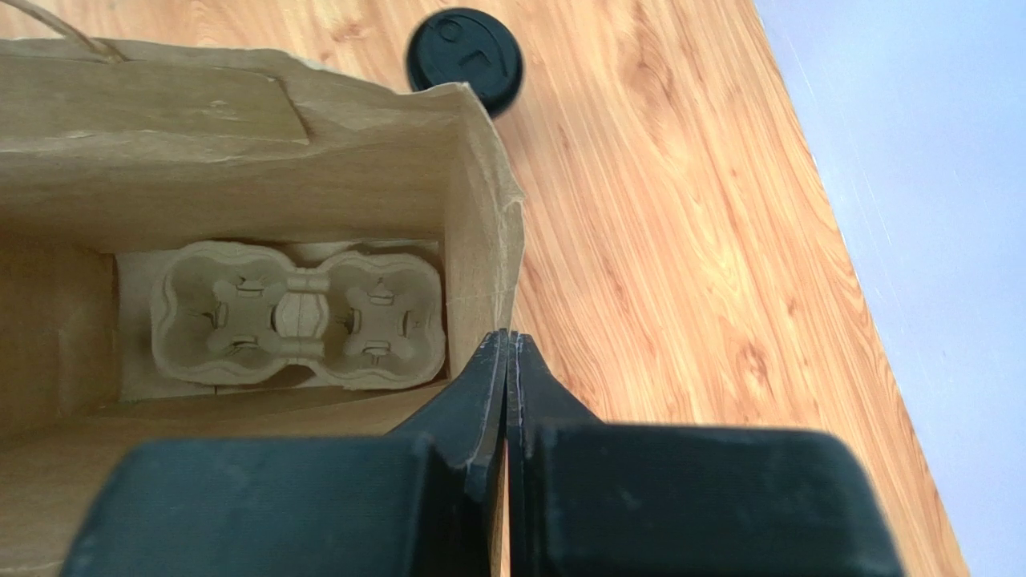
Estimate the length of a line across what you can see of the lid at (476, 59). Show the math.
Actual size: about 8.3 cm
Edges: (411, 38), (522, 75)
Apparent size = sqrt((522 - 411)^2 + (75 - 38)^2) = 117 px
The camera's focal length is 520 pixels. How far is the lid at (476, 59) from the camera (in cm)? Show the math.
Distance from the camera = focal length * actual size / apparent size = 520 * 8.3 / 117 = 36.9 cm
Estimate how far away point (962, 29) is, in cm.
38.8
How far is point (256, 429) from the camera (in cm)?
32.9
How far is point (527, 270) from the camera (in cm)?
47.6
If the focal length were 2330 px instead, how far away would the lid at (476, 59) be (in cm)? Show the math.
Distance from the camera = focal length * actual size / apparent size = 2330 * 8.3 / 117 = 165.3 cm
